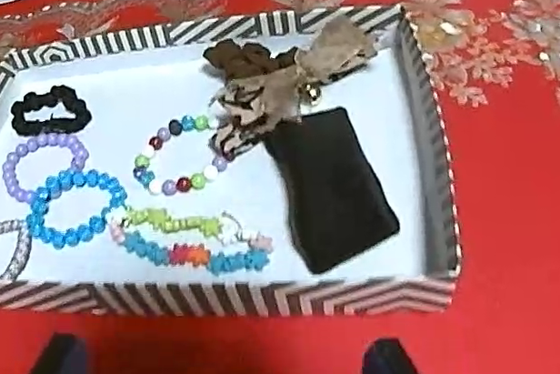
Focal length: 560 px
To touch the black scrunchie at <61, 96>, would the camera have to travel farther than the black pouch at <344, 215> is from it?
yes
Suppose the lens is sharp at the distance of the black scrunchie at <61, 96>. Is the black pouch at <344, 215> blurry from being in front of the focus or behind the focus?
in front of the focus
In a copy of this image mirrored top-to-bottom, is the black scrunchie at <61, 96> to the right or left of the black pouch at <344, 215>?
left
If this picture were rotated 90 degrees counterclockwise, which of the black pouch at <344, 215> or the black scrunchie at <61, 96> would be further left?
the black scrunchie
If this photo were printed as a transparency, would the black scrunchie at <61, 96> appear on the right or left when viewed face-down?
right
